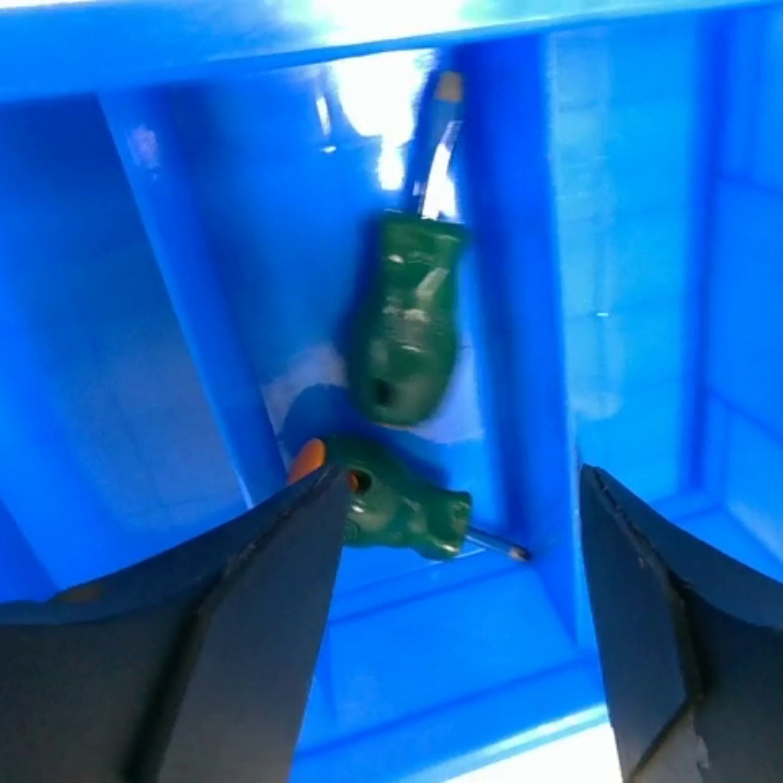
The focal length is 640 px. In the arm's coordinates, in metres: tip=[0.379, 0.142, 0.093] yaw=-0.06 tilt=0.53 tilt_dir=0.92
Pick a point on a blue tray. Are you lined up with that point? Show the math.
Blue tray: at (778, 243)
Going straight down, the gripper lands at: (416, 390)
Offset right in the image ≈ 0.109 m
Offset up in the image ≈ 0.041 m
Image right, in the arm's axes = (cos(yaw), sin(yaw)) = (cos(-0.06), sin(-0.06)) = (0.998, -0.060)
Image up, in the arm's axes = (-sin(yaw), cos(yaw)) = (0.060, 0.998)
Move = offset right × image right + offset up × image up = 0.109 × (0.998, -0.060) + 0.041 × (0.060, 0.998) = (0.111, 0.034) m
New position = tip + move = (0.379, 0.142) + (0.111, 0.034) = (0.490, 0.176) m
Length of the move = √(0.111² + 0.034²) = 0.116 m
Lined up (within 0.02 m)? 0.116 ≥ 0.02, so no
